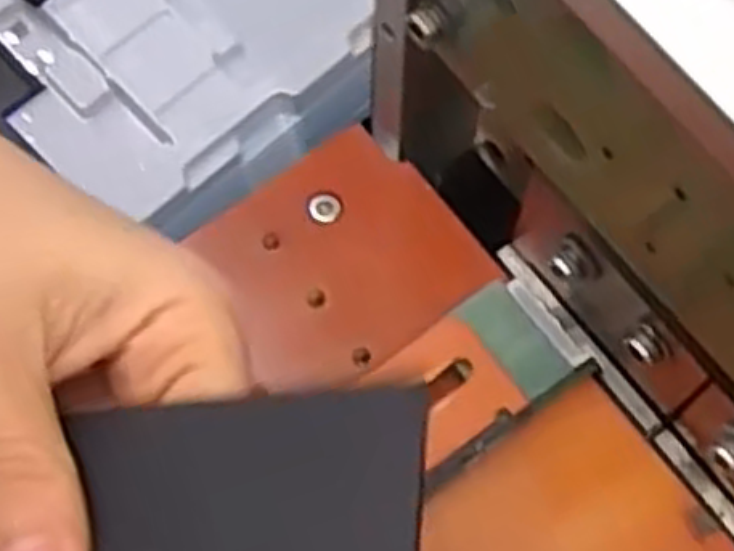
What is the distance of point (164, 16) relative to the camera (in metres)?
0.41

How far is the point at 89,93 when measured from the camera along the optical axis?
0.41 metres

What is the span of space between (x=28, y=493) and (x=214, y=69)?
231 millimetres

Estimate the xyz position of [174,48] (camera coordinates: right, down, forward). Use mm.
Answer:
(-67, -79, 407)

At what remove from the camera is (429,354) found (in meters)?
0.29

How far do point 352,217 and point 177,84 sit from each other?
4.58 inches

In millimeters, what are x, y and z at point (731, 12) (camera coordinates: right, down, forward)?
(57, -41, 180)

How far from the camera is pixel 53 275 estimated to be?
22.4 cm

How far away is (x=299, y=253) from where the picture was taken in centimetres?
31.1

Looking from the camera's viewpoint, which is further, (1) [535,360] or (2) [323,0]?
(2) [323,0]

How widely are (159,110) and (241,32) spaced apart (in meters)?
0.04

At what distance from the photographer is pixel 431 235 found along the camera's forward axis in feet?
1.03

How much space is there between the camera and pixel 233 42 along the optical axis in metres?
0.41

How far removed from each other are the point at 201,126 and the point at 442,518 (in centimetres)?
17.1

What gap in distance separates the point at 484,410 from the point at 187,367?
0.09 meters

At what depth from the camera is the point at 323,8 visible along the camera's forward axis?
40.6 cm

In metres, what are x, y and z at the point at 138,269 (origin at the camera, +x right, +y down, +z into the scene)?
(-0.044, -0.001, 0.228)

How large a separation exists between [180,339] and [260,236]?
0.291ft

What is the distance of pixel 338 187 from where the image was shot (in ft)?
1.04
